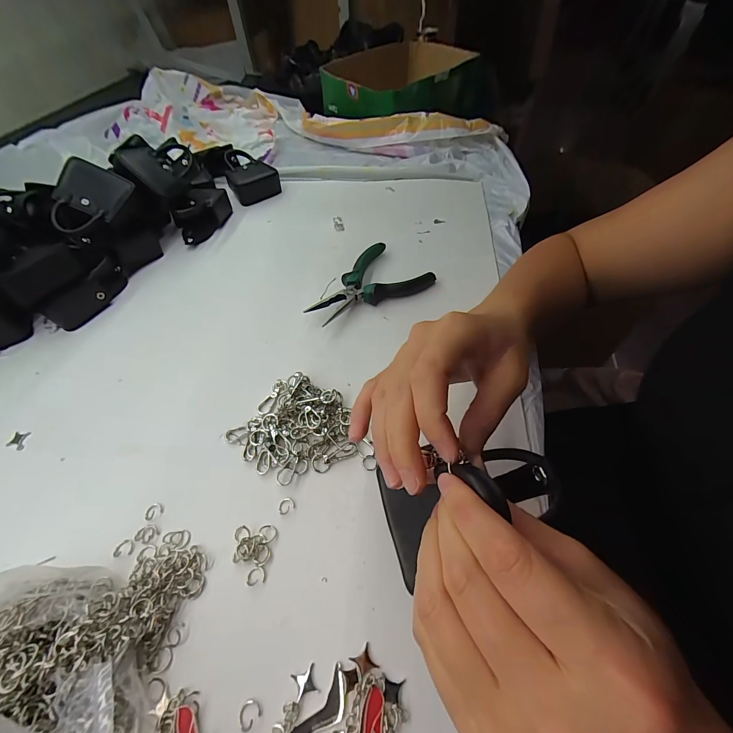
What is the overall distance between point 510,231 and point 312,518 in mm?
445

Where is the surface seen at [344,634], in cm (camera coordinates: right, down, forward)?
(-1.4, 16.9, 20.9)

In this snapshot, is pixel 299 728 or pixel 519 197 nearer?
pixel 299 728

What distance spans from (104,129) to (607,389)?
1.462 m

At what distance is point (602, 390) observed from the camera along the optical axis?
101.3cm

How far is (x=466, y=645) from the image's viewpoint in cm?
11.2

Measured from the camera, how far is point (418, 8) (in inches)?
34.95

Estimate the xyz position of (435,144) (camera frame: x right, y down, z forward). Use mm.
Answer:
(128, -412, 617)

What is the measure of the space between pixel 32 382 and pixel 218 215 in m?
0.325

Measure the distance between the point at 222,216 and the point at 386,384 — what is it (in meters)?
0.481

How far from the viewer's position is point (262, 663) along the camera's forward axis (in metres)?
0.203

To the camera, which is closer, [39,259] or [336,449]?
[336,449]

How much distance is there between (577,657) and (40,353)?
0.518 m

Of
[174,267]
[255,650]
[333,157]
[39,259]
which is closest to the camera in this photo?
[255,650]

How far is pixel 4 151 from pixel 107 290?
54.1cm

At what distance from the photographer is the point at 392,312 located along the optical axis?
0.397 metres

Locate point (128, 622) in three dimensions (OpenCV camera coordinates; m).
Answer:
(-0.144, 0.154, 0.199)

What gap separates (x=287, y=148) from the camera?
0.686 m

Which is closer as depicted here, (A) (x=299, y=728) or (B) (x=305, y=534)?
(A) (x=299, y=728)

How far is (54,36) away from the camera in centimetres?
79.8

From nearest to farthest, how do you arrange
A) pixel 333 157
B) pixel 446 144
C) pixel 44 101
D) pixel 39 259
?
pixel 39 259 < pixel 446 144 < pixel 333 157 < pixel 44 101

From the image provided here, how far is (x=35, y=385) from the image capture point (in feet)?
1.148

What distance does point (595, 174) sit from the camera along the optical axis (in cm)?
150.5
